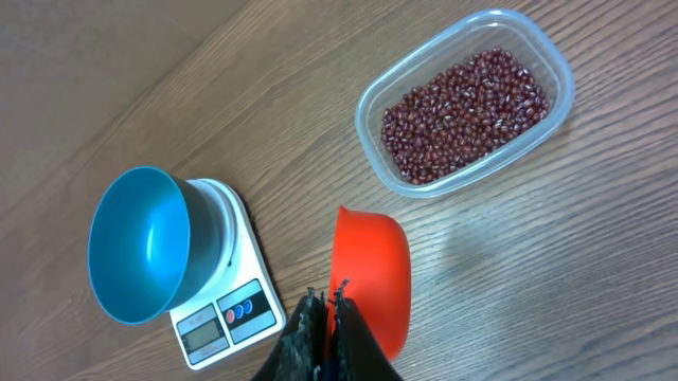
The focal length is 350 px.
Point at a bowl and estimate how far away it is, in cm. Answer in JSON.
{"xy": [495, 26], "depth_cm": 27.4}
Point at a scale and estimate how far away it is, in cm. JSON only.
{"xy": [231, 315], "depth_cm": 39.9}
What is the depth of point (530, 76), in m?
0.281
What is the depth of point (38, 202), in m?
0.671
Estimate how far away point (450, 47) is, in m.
0.292
